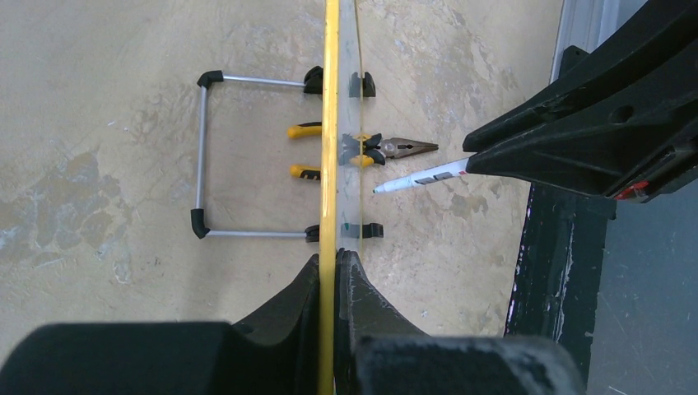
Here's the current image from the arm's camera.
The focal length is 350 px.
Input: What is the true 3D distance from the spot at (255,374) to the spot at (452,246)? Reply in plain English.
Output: The segment joining the spot at (255,374) and the spot at (452,246) has a length of 0.354 m.
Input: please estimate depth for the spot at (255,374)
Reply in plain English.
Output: The spot at (255,374) lies at roughly 0.045 m from the camera.
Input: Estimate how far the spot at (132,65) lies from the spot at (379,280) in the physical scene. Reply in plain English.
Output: distance from the spot at (379,280) to the spot at (132,65) is roughly 0.306 m
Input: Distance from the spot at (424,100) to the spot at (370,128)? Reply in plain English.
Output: From the spot at (370,128) to the spot at (424,100) it is 0.076 m.
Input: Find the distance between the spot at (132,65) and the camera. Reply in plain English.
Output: The spot at (132,65) lies at roughly 0.321 m from the camera.
